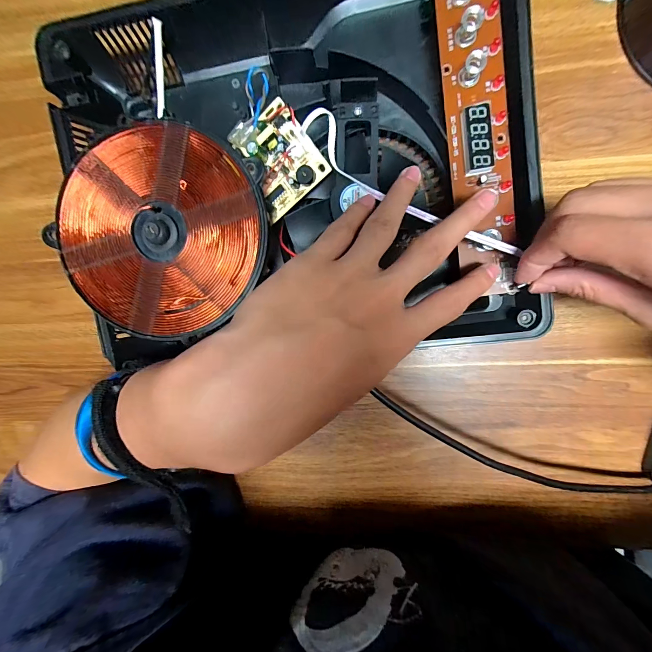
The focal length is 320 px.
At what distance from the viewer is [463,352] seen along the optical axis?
11.12 inches

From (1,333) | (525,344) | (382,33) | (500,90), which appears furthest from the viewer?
(1,333)

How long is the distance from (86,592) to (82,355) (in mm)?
213

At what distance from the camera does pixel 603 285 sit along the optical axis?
0.181 meters

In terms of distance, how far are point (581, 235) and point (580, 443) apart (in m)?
0.218

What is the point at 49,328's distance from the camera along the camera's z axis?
0.308 meters

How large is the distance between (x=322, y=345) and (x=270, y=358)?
0.025 m

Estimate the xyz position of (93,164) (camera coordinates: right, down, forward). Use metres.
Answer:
(-0.171, -0.119, 0.233)

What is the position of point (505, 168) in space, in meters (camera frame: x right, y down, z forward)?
(0.123, -0.108, 0.218)

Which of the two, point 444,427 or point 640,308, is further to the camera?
point 444,427

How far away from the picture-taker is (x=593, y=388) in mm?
275

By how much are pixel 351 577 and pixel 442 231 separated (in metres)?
0.243

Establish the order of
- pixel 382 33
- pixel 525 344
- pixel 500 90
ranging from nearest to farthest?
pixel 500 90
pixel 382 33
pixel 525 344

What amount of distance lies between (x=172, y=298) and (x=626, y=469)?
41.3cm

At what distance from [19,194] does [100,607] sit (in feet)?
1.164

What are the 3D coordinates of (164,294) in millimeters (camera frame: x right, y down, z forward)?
(-124, -24, 244)

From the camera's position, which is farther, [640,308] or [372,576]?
[372,576]

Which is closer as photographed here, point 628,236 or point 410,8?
point 628,236

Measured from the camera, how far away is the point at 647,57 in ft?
0.840

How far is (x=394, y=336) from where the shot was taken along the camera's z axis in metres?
0.160

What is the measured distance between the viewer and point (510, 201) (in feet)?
0.722

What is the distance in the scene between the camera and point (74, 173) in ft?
0.767

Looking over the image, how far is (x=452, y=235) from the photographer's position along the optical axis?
0.184 meters
